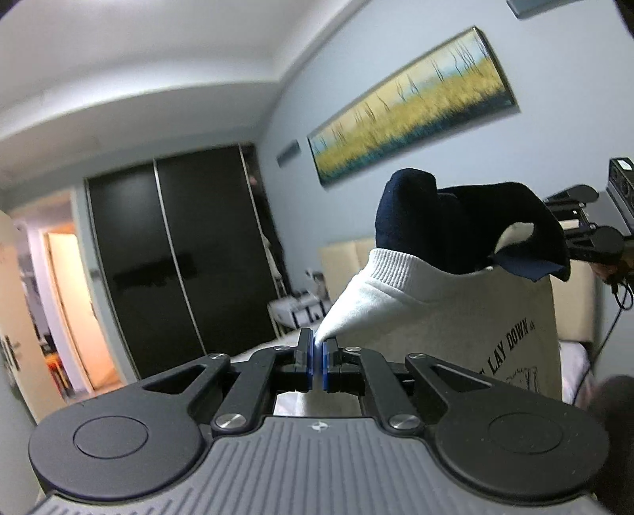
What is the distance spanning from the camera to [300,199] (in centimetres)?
232.0

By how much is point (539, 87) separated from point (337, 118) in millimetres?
1218

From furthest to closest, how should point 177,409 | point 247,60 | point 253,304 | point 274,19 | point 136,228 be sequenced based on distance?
point 253,304, point 136,228, point 247,60, point 274,19, point 177,409

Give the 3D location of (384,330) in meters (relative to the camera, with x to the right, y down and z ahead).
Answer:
(0.033, 0.034, 0.143)

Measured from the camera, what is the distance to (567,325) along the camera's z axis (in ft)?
2.79

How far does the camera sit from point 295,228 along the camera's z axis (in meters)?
2.53

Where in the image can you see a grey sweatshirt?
(468, 317)

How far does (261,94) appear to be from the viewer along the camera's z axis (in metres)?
2.09

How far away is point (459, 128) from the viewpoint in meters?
1.07

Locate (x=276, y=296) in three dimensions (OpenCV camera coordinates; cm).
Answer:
(-40.0, 32.0, 277.8)

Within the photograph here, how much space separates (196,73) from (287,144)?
0.95m

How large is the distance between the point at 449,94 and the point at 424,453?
1.36m

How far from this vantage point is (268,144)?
2.54 metres

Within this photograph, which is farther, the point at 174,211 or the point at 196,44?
the point at 174,211

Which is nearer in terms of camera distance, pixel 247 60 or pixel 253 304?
pixel 247 60

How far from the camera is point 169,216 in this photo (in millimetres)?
2317

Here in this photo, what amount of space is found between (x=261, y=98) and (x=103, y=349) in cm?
308.1

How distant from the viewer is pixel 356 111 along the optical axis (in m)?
1.52
